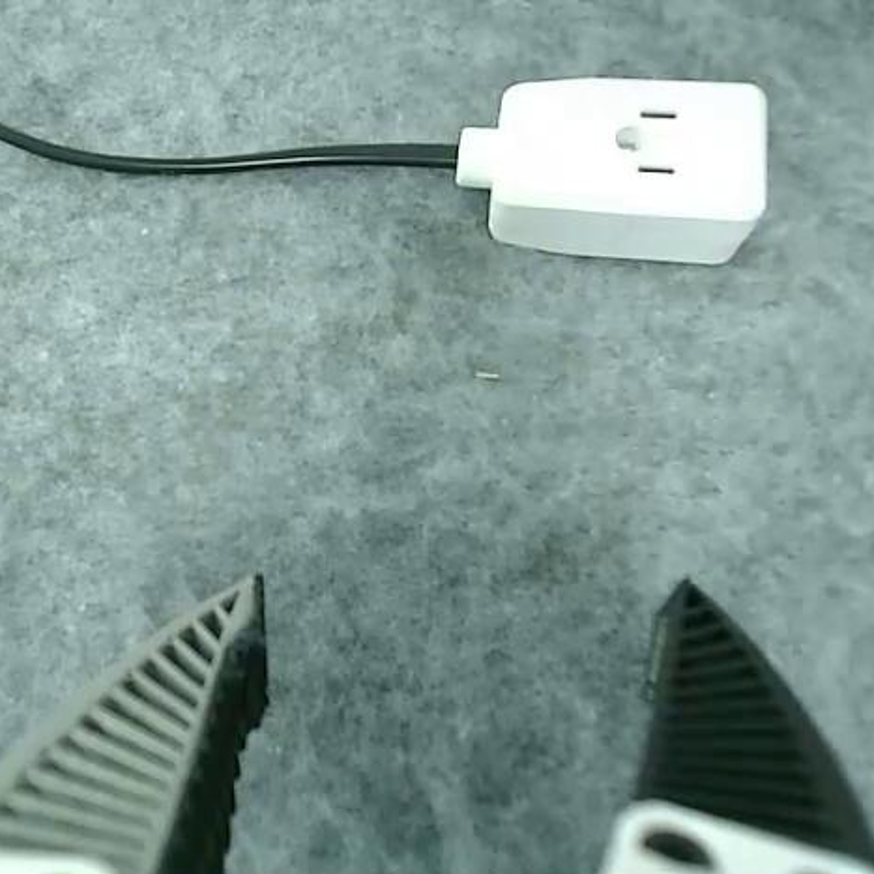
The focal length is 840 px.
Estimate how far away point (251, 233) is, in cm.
17.4
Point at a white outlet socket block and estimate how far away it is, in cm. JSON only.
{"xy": [626, 169], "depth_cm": 15.6}
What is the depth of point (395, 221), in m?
0.174
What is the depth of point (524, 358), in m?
0.166
